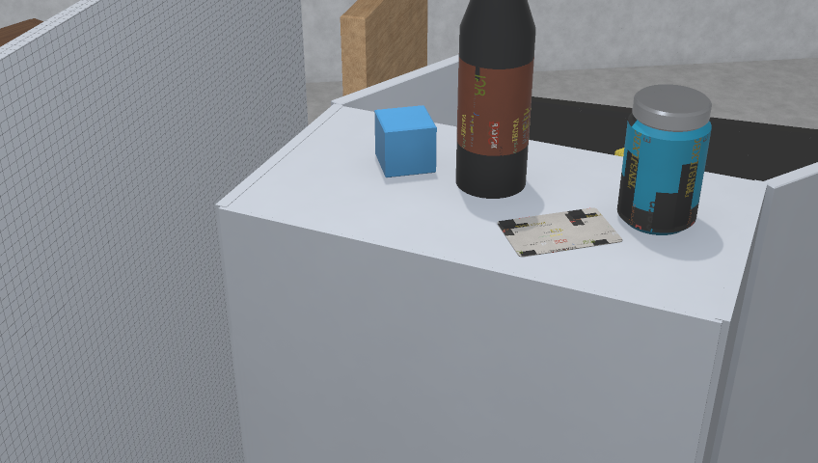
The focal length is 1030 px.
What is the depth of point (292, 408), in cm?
92.4
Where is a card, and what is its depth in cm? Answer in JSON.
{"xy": [558, 231], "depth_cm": 80.7}
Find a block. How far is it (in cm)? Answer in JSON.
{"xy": [405, 141], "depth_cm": 87.0}
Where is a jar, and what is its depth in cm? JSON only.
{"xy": [665, 159], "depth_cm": 76.3}
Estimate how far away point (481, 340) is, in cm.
79.8
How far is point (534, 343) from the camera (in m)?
0.779
